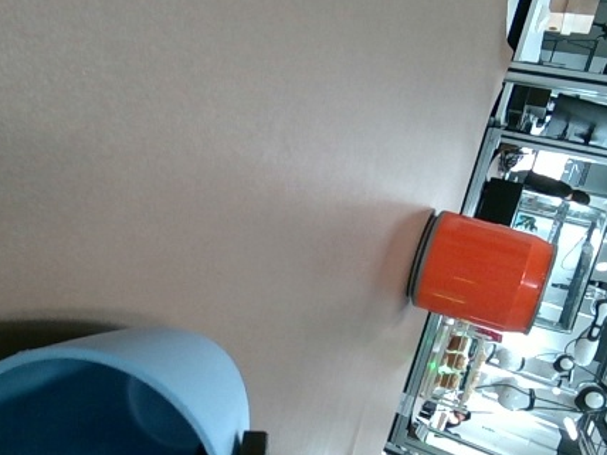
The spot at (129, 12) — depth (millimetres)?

180

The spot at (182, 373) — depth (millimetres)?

147

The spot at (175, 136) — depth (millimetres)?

220

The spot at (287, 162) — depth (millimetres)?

332

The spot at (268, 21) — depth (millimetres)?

268

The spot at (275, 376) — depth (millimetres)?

421

